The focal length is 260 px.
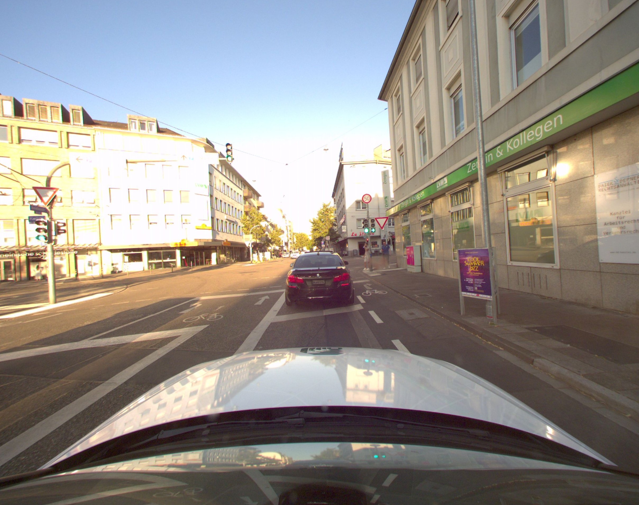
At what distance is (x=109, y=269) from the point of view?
1144 inches

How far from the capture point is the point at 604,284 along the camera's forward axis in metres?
4.62

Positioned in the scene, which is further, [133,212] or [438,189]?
[133,212]

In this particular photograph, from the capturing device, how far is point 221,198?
3926cm

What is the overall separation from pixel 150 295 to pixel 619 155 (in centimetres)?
1343

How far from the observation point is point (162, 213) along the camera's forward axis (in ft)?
102

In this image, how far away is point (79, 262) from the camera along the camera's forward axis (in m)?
28.3

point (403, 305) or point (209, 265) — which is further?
point (209, 265)

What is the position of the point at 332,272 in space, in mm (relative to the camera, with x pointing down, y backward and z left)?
(468, -6276, -317)

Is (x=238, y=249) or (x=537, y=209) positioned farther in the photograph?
(x=238, y=249)

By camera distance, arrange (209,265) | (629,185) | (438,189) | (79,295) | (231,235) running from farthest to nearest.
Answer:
(231,235), (209,265), (79,295), (438,189), (629,185)

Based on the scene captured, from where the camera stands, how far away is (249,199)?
56404mm

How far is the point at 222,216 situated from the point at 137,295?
30565 millimetres

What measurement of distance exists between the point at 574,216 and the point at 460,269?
2.51m

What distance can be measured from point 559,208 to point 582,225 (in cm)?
59

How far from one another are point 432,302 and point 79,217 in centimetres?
3676

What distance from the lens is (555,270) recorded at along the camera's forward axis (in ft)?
18.2

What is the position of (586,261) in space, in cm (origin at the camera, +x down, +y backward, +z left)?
(17, -490, -505)

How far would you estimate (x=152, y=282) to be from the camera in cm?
1586

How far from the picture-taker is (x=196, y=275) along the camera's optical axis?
62.6ft

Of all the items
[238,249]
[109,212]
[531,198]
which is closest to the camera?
[531,198]

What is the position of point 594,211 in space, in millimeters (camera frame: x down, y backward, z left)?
(-731, -4672, -4975)

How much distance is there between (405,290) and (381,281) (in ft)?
8.25
